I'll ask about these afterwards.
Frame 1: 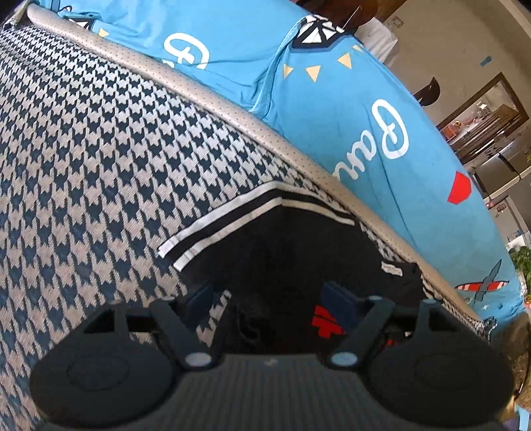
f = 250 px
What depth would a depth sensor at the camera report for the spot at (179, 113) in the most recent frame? ~25.5cm.
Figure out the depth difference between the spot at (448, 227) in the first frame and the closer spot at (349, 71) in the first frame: ~10.3cm.
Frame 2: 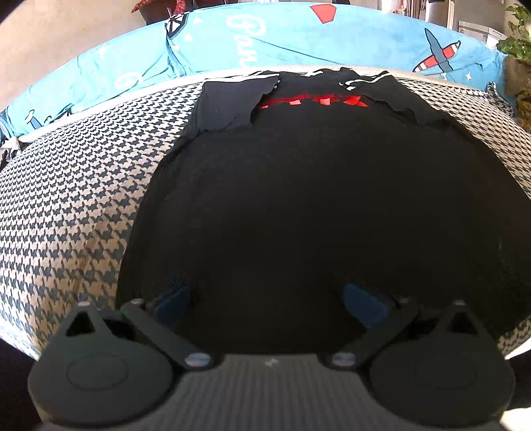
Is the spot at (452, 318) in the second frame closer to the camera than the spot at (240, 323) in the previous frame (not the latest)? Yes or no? Yes.
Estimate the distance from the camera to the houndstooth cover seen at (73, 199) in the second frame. ~23.7cm.
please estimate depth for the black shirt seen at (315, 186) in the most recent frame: ~20.8cm.
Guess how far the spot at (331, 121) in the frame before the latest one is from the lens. ~30.2cm.
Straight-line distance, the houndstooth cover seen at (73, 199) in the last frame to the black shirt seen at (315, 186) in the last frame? ~28.9cm.
